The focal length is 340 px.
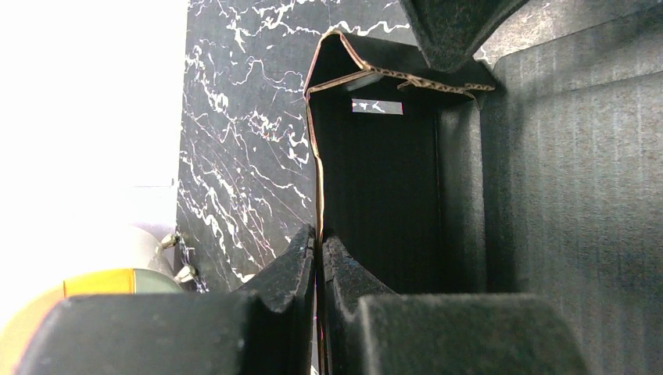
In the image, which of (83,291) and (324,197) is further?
(83,291)

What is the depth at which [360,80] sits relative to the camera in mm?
133

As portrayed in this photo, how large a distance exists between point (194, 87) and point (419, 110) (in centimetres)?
43.1

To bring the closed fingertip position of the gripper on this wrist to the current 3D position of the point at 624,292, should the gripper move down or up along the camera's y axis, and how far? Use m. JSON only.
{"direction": "down", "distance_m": 0.020}

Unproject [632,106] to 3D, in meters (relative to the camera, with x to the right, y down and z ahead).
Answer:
(0.109, -0.030, 0.119)

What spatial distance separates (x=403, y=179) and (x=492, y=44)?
0.245 ft

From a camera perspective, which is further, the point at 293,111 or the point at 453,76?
the point at 293,111

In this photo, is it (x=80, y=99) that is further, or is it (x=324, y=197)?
(x=80, y=99)

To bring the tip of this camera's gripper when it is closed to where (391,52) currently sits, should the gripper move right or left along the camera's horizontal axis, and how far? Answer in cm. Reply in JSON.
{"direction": "right", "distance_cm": 2.8}

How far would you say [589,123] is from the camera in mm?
129

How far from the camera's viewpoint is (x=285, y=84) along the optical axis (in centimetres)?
30.2

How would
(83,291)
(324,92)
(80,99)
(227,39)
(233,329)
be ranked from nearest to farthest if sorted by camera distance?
(233,329), (324,92), (227,39), (83,291), (80,99)

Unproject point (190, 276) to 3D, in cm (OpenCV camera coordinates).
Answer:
(-22.4, 14.3, 55.8)

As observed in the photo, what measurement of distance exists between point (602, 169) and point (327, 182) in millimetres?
106

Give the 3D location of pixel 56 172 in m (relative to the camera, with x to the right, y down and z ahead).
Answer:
(-0.422, -0.029, 0.524)

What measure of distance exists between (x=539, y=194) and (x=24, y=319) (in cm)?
53.7

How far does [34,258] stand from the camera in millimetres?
504

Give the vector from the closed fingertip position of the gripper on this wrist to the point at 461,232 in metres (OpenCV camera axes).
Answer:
(0.073, 0.004, 0.025)

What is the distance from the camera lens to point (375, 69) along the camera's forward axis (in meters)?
0.12

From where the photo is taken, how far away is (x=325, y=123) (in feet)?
0.48

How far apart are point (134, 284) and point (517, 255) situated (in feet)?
1.63

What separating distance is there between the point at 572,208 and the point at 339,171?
0.315 feet

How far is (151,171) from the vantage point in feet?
2.01

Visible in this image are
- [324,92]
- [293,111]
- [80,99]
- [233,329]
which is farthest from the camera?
[80,99]

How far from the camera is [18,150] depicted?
48.6 cm

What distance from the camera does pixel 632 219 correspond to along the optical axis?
121 mm

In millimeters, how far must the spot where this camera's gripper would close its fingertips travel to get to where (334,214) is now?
10
